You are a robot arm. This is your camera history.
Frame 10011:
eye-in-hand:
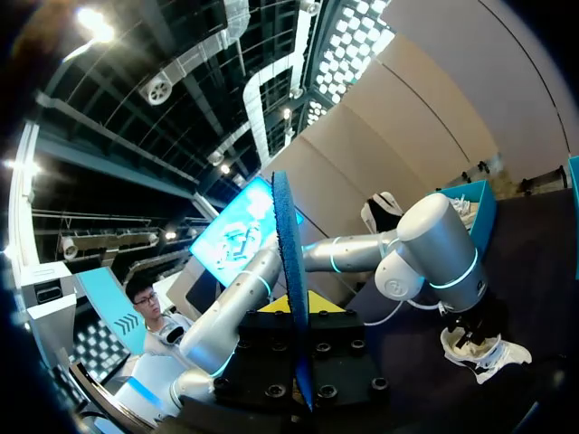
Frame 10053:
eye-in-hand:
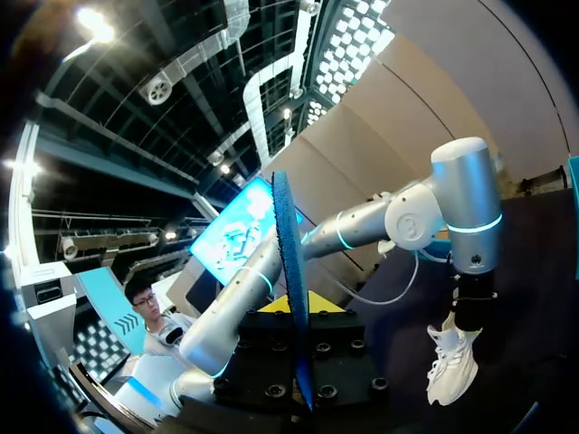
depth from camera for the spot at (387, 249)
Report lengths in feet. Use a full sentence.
From the lens, the spot at (387, 249) is about 5.6 ft away.

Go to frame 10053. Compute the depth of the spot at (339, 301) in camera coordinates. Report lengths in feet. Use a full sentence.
The range from the camera to the spot at (339, 301) is 6.9 ft.

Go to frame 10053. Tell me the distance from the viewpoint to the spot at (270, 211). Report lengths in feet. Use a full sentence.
As far as I can tell, the spot at (270, 211) is 6.1 ft from the camera.

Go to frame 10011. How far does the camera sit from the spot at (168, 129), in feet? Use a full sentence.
The camera's distance to the spot at (168, 129) comes out to 12.0 ft.

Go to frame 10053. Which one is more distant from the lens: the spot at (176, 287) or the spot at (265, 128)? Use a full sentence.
Seen from the camera, of the spot at (176, 287) and the spot at (265, 128) the further one is the spot at (265, 128).

